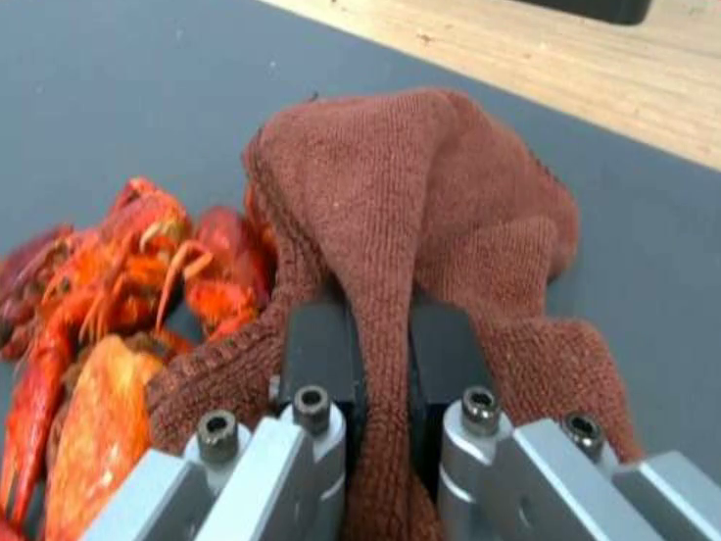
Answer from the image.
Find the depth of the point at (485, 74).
316 mm.

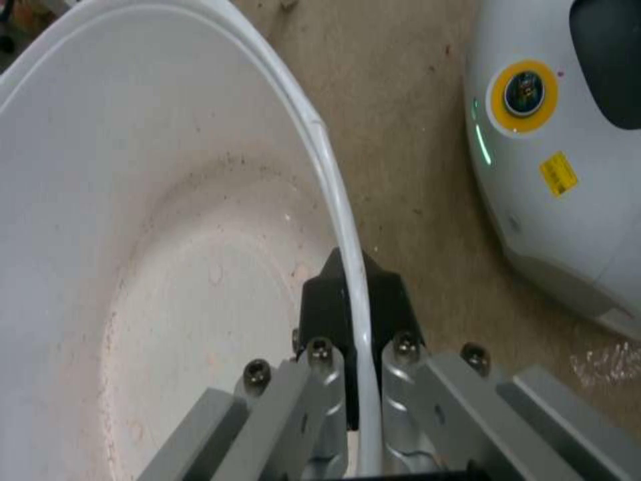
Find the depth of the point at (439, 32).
800 mm.

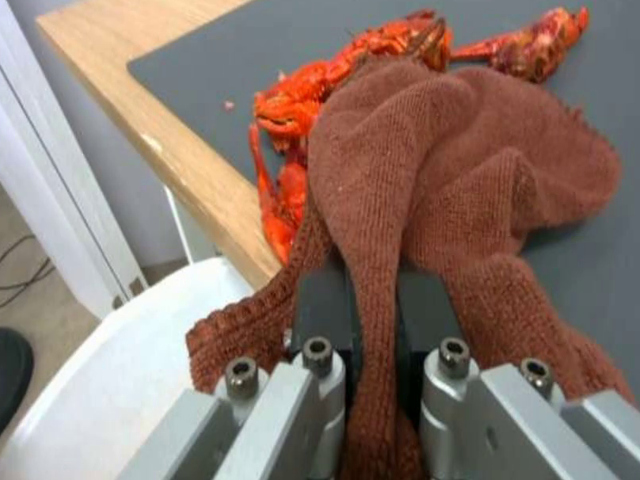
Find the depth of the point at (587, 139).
171 mm.

